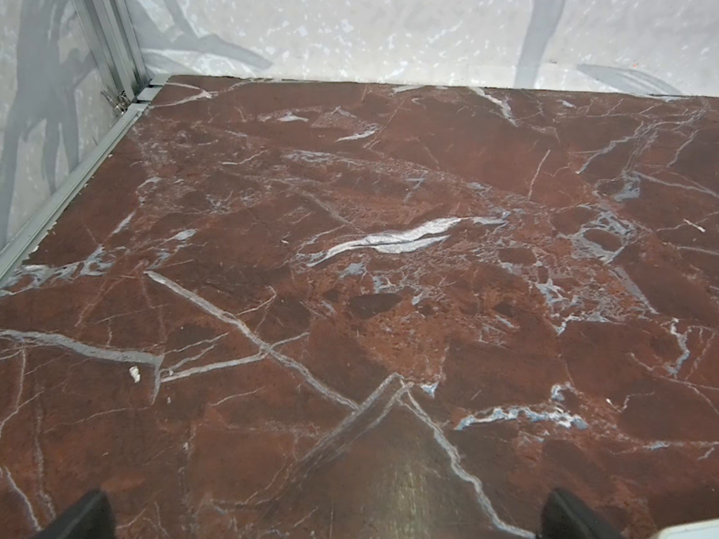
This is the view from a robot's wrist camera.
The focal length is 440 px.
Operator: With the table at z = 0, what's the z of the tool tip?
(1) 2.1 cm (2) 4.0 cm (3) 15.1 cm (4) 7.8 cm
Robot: 4
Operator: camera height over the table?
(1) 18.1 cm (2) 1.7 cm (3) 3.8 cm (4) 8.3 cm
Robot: 1
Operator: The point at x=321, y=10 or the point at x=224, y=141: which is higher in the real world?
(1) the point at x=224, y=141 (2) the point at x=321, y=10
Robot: 2
